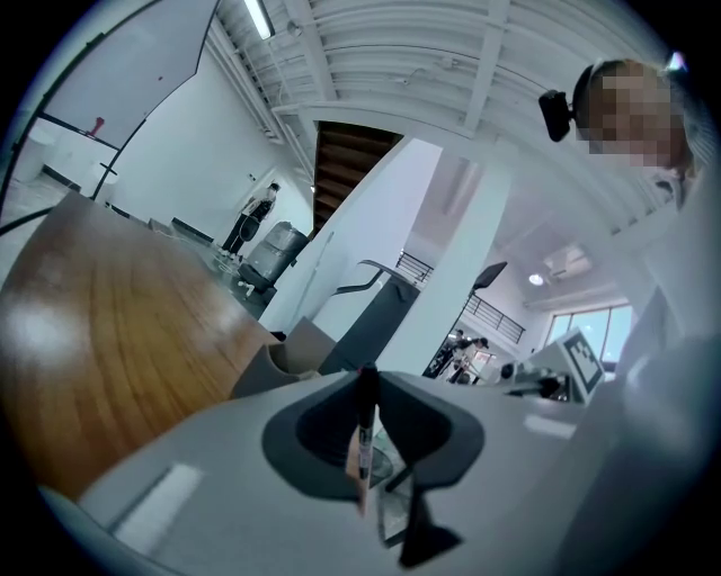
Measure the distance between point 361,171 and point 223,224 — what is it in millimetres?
2736

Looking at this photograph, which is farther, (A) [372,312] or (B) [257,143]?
(B) [257,143]

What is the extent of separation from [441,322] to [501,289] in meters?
7.006

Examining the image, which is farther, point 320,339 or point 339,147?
point 339,147

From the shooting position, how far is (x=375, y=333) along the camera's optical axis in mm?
1231

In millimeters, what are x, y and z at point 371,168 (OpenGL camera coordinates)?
(102, 1623, -2021)

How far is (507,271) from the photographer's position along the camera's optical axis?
5.628 m

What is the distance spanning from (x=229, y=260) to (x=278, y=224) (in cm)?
122.9

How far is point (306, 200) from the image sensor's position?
4096 mm

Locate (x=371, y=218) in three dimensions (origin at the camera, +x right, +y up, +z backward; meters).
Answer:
(0.077, 0.707, -1.663)

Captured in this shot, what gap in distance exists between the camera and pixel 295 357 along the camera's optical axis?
0.279 metres

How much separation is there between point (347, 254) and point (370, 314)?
0.671m

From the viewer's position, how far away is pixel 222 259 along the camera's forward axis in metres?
2.325

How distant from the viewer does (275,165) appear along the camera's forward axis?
2819mm

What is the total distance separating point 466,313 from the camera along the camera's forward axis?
5948 millimetres

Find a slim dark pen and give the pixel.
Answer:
[365,419]

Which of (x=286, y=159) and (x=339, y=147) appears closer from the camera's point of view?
(x=339, y=147)

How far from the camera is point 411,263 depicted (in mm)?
6302
